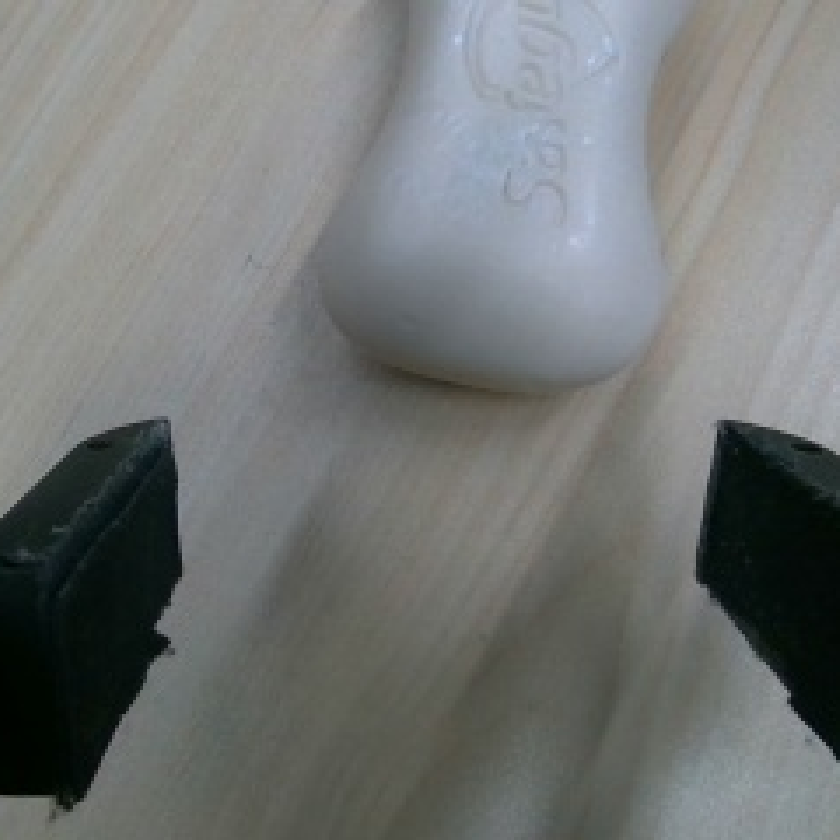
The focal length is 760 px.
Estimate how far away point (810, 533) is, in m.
0.077
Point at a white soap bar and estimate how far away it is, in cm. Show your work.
Position in the image: (484, 253)
Opposite edges: (353, 178), (650, 200)
Size in pixels = √((650 − 353)² + (200 − 178)²) = 298 px
Real size ≈ 4.4 cm
Distance = focal length × real size ÷ size in pixels = 760 × 4.4 ÷ 298 = 11.2 cm
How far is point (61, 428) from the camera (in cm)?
13.8
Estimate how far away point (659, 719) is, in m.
0.119
